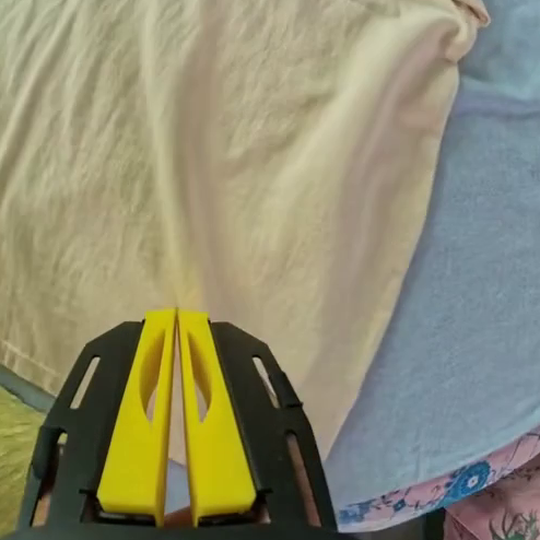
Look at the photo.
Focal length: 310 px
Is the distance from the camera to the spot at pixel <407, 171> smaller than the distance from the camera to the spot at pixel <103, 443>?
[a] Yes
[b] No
[b] No
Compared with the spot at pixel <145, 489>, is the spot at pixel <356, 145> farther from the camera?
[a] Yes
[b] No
[a] Yes
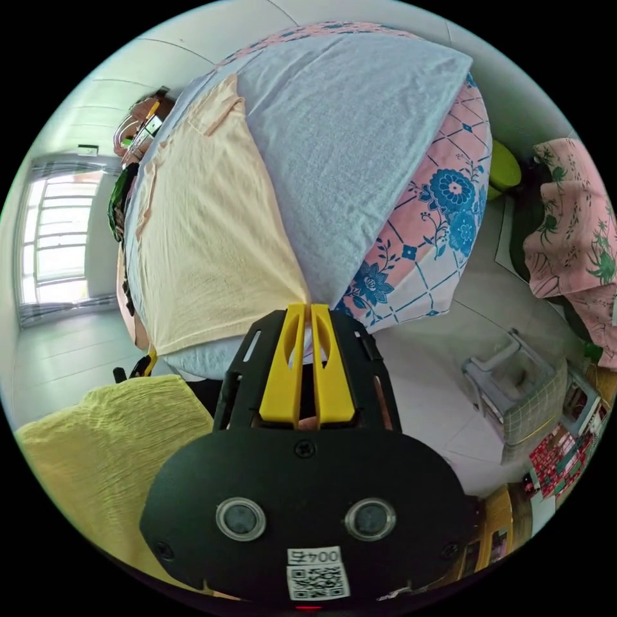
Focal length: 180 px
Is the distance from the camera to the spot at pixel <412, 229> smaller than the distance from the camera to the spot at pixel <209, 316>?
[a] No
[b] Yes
[b] Yes
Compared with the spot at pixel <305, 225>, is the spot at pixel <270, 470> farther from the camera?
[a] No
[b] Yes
[a] No
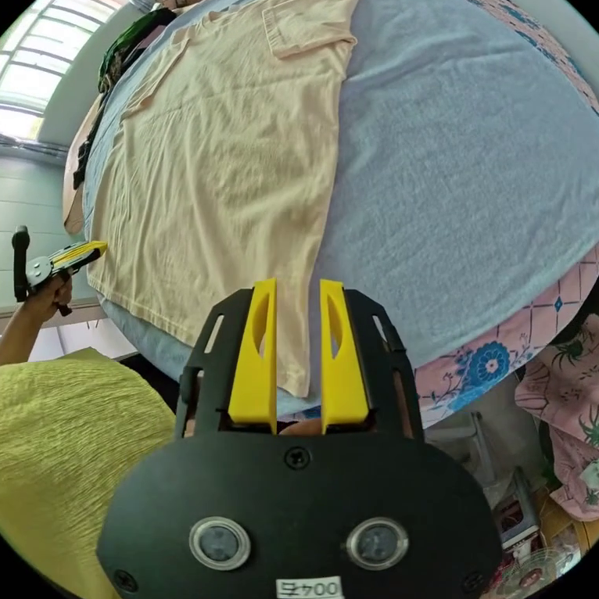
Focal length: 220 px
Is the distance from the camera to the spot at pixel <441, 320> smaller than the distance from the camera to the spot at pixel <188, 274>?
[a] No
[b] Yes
[b] Yes
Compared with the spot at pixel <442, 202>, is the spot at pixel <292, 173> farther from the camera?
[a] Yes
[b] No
[a] Yes
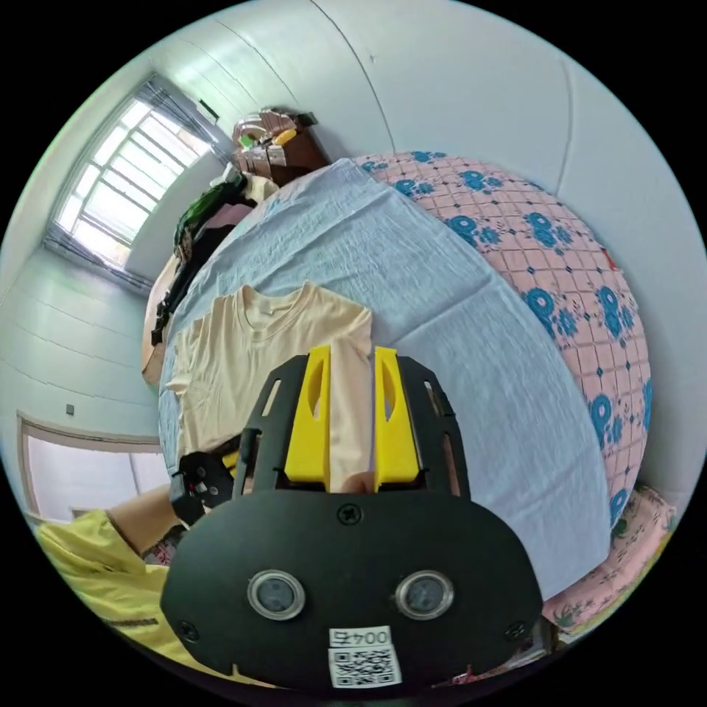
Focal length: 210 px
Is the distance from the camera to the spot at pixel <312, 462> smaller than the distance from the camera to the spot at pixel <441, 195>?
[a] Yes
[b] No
[a] Yes
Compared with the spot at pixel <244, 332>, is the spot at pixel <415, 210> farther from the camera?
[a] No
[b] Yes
[a] No
